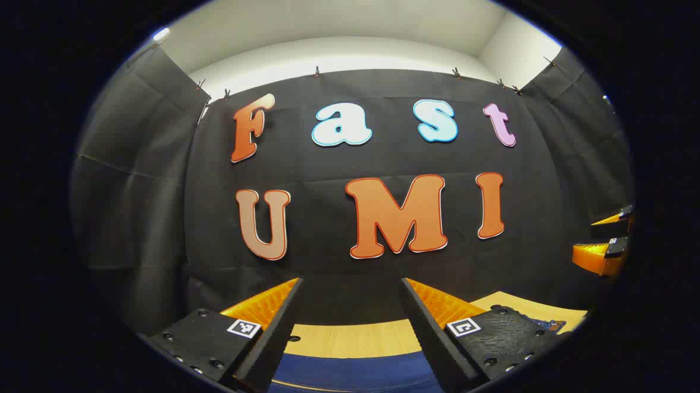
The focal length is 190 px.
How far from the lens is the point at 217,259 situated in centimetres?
72.0

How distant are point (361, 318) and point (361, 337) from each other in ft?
0.476

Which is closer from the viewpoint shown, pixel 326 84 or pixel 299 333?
pixel 299 333

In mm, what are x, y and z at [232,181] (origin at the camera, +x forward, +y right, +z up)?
(764, -548, 83)

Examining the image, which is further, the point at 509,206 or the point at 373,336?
the point at 509,206

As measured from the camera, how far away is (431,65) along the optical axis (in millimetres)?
944

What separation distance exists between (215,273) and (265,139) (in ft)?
2.620

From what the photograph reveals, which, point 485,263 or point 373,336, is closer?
point 373,336

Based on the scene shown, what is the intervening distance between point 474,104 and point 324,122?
856 mm

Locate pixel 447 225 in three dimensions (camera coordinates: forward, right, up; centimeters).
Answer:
(74.3, 42.7, -14.3)

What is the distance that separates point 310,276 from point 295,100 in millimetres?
945

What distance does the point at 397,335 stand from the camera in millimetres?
562

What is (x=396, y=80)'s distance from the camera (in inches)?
32.12

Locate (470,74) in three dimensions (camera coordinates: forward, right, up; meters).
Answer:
(0.902, 0.887, 1.037)

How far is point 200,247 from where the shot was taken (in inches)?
28.25

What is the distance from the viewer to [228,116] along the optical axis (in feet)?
2.754

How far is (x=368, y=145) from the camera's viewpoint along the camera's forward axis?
0.759 m

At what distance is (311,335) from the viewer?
58.7 cm

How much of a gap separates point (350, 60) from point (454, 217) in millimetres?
1254

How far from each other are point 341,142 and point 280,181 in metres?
0.313

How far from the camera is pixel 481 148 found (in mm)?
771
